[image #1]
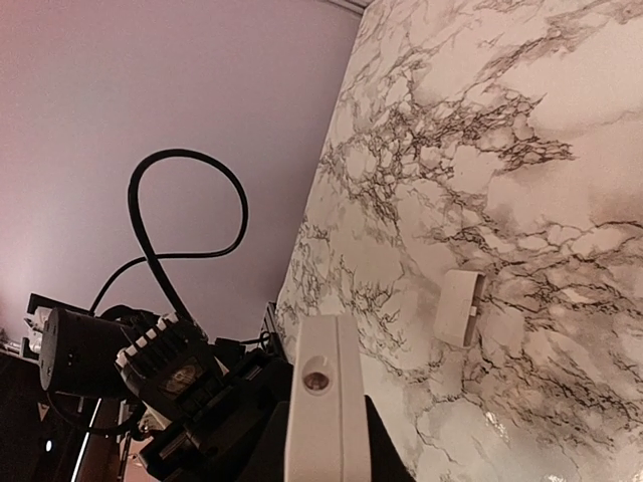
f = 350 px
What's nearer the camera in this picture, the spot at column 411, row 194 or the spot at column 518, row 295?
spot at column 518, row 295
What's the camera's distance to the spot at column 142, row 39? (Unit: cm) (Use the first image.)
58.9
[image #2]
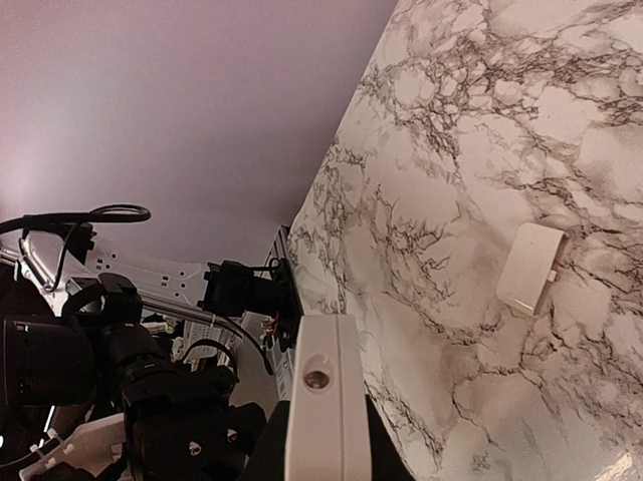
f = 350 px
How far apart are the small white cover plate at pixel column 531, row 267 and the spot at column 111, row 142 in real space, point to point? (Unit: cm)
71.3
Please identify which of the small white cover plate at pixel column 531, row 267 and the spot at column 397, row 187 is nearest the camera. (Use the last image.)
small white cover plate at pixel column 531, row 267
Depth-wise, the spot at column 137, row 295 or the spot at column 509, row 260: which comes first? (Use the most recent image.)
spot at column 509, row 260
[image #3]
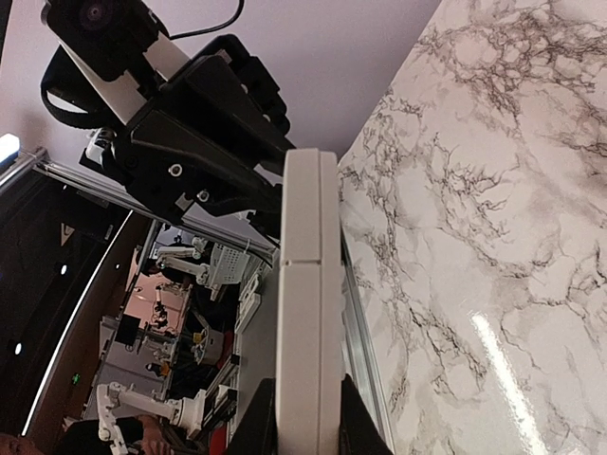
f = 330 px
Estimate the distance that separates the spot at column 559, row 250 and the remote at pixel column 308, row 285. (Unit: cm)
22.6
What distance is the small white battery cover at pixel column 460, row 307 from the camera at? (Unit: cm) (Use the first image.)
22.8
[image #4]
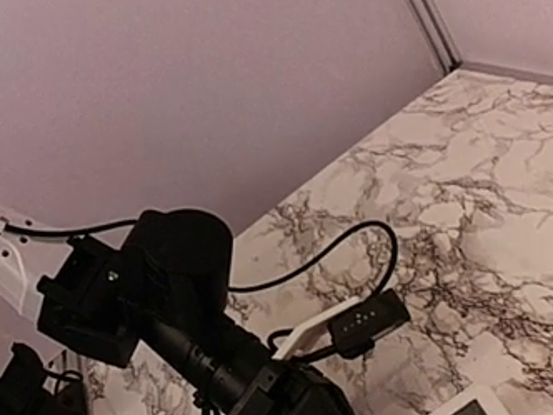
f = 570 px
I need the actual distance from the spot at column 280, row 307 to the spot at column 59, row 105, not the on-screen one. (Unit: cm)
40.1
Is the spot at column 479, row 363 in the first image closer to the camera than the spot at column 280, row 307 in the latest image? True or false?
True.
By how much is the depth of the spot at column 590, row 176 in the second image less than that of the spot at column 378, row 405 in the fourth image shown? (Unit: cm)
26.9
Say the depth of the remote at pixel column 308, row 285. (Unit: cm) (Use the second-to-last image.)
7.7
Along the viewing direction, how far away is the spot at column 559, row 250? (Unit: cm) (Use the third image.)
19.0
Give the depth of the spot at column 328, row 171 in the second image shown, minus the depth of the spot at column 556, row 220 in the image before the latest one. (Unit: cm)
39.4
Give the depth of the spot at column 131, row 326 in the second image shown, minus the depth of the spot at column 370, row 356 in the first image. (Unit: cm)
-10.9
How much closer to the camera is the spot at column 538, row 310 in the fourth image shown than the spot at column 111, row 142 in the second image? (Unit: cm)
18.4
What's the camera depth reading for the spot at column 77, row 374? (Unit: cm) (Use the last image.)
74.9
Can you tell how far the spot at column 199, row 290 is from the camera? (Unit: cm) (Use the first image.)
74.8
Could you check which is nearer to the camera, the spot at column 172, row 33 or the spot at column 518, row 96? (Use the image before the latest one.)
spot at column 518, row 96
